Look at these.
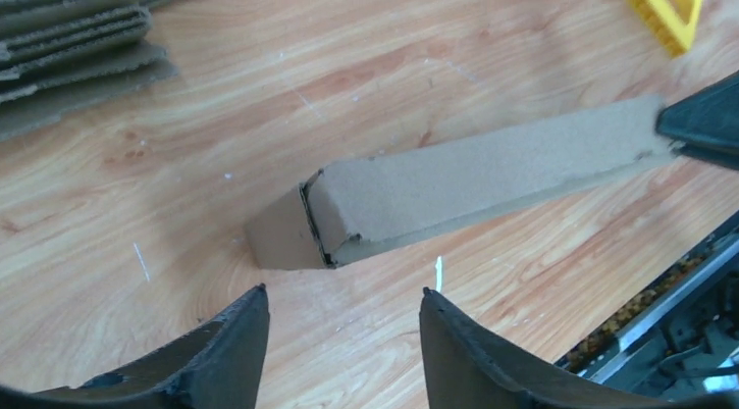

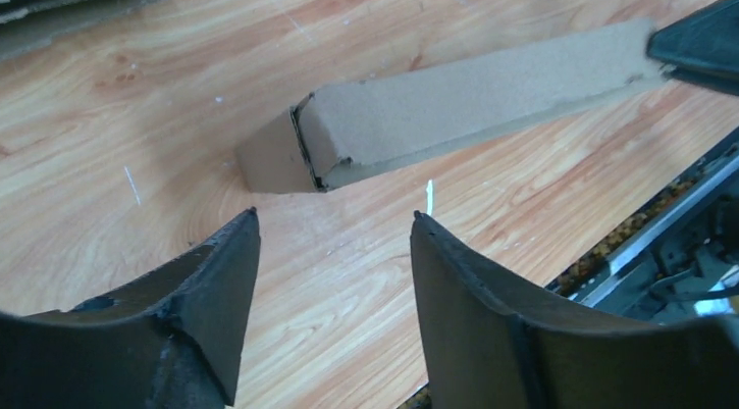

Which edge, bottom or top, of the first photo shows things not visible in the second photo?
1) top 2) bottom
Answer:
1
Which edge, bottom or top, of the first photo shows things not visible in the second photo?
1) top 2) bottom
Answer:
1
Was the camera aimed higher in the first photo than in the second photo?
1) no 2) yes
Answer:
2
